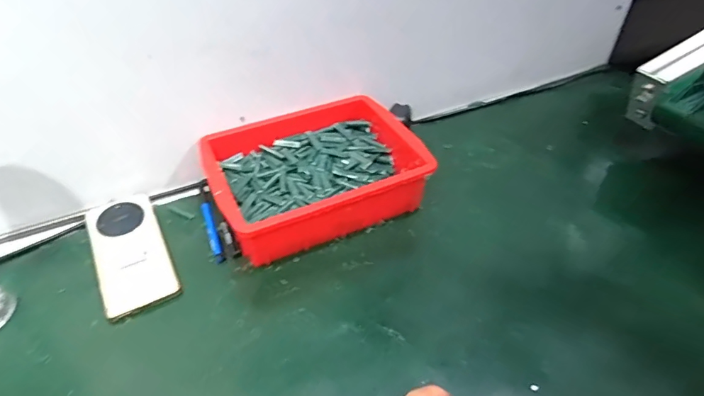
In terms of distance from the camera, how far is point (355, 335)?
456mm

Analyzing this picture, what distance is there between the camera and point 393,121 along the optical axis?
59.5 cm

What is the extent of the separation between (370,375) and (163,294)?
226 millimetres

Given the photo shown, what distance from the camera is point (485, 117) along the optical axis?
2.409ft

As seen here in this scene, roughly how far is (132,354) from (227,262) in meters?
0.133

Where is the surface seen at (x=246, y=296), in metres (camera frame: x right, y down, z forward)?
(-0.112, 0.104, 0.483)

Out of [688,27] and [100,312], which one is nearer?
[100,312]

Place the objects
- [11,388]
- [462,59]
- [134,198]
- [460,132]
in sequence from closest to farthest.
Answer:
[11,388] < [134,198] < [460,132] < [462,59]

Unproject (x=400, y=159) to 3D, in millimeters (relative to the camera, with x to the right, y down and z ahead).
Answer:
(62, -52, 607)

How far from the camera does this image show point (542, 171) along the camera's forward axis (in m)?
0.660

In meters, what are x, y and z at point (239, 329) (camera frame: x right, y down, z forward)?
(-0.112, 0.130, 0.454)

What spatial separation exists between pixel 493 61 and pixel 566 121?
1.121 feet

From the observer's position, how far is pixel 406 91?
1.158 meters

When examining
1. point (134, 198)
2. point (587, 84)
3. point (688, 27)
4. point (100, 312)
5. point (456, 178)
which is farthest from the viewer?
point (688, 27)

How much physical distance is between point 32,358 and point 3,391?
0.033m

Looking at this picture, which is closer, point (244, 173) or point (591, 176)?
point (244, 173)

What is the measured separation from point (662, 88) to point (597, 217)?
0.177 metres

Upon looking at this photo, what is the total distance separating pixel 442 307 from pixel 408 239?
0.095m

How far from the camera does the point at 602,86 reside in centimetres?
82.7

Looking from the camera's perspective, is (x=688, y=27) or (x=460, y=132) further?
(x=688, y=27)

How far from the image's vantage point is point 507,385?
1.430 ft

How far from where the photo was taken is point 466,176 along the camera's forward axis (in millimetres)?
641

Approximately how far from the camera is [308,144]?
0.617 m
